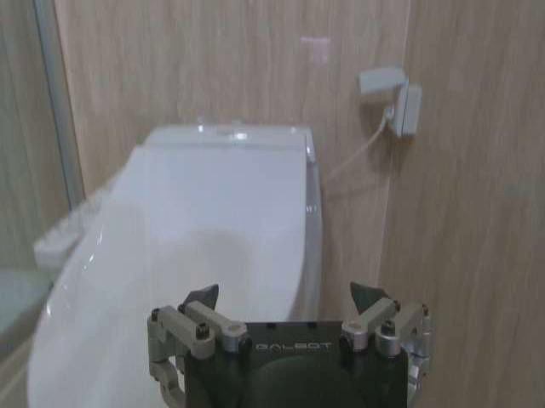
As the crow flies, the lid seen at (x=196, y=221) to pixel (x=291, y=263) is 17 centimetres.
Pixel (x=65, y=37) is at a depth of 88 centimetres.
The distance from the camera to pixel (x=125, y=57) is 88 centimetres.
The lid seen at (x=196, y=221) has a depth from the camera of 47 centimetres.
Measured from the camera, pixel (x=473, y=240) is 50 centimetres away.
